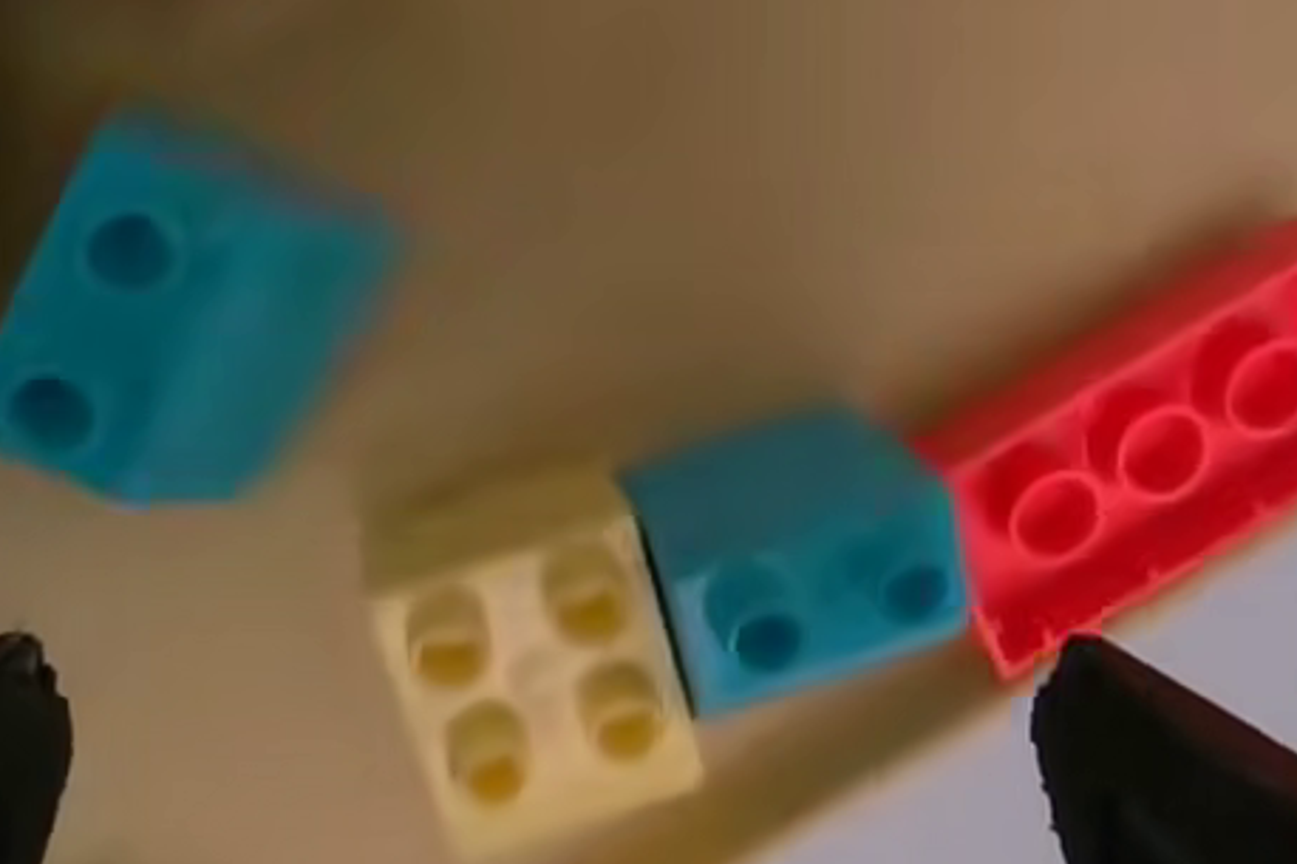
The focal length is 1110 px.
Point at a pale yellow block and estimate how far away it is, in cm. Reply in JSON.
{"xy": [522, 635], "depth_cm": 12.6}
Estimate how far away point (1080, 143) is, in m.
0.14
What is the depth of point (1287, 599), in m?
0.16
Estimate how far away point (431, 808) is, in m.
0.15
